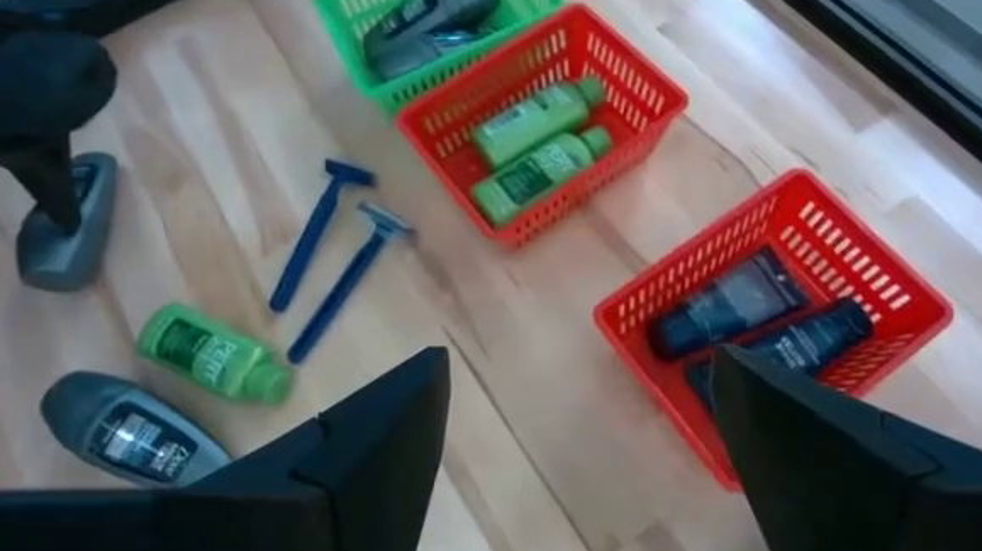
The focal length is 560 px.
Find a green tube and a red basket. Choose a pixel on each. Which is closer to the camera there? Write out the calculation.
Green tube: pixel (228, 361), depth ≈ 32.9 cm
Red basket: pixel (570, 48), depth ≈ 39.3 cm
Comparison: 32.9 < 39.3
Closer: green tube
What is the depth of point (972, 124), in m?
0.363
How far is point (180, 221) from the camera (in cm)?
39.9
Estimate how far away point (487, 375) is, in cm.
34.1
